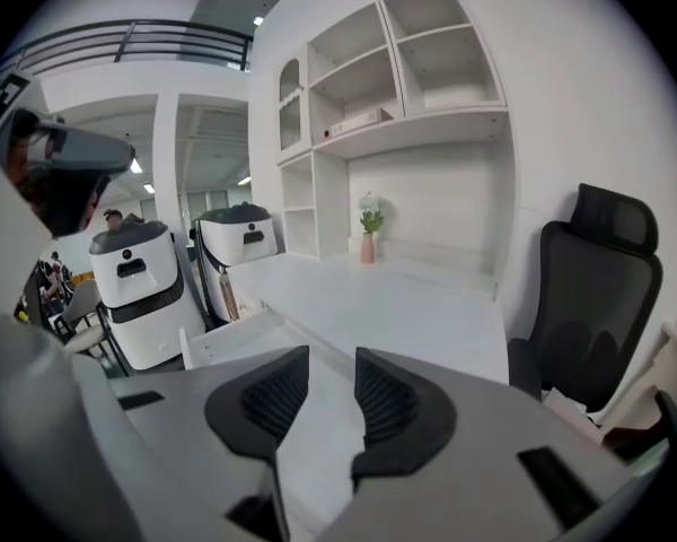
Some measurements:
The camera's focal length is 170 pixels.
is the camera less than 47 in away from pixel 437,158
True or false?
True.
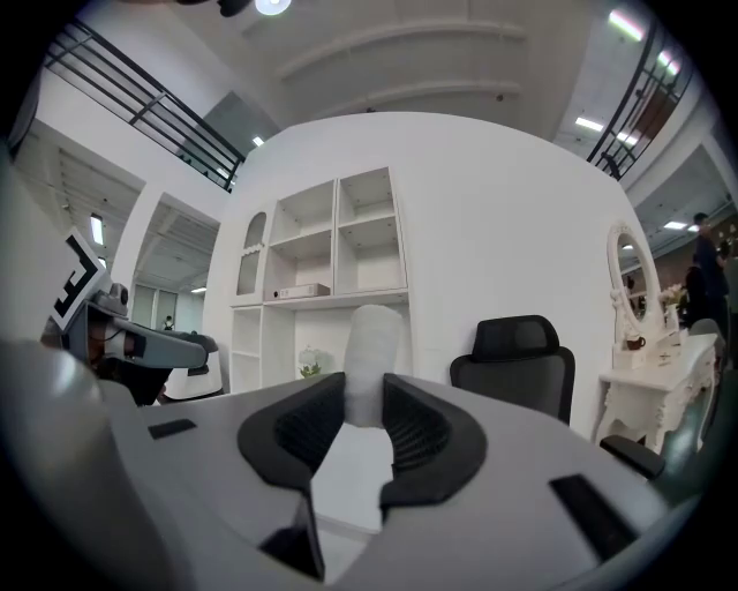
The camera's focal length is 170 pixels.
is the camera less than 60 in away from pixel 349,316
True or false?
True.
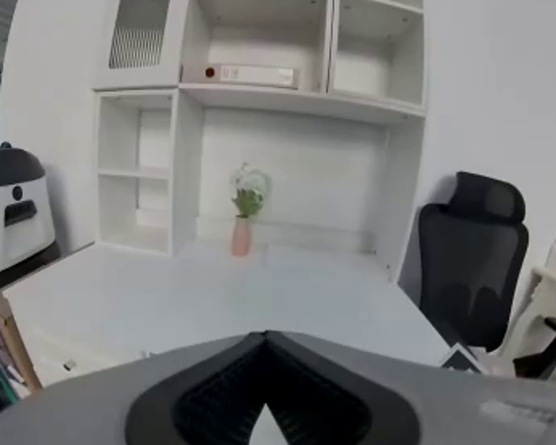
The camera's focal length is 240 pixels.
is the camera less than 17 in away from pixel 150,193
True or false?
False.
